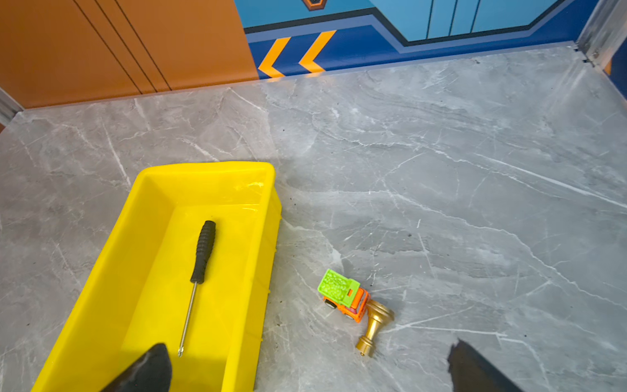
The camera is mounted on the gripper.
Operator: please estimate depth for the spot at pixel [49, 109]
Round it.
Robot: approx. 63 cm
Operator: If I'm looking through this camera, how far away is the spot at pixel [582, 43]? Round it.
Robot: approx. 48 cm
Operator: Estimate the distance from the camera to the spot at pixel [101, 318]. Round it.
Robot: approx. 29 cm
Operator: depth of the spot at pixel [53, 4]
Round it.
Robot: approx. 49 cm
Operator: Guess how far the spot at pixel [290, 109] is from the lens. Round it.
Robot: approx. 49 cm
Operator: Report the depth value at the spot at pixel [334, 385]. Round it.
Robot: approx. 26 cm
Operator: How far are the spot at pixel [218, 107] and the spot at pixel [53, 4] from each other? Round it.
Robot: approx. 32 cm
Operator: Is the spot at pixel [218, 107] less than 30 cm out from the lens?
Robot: no
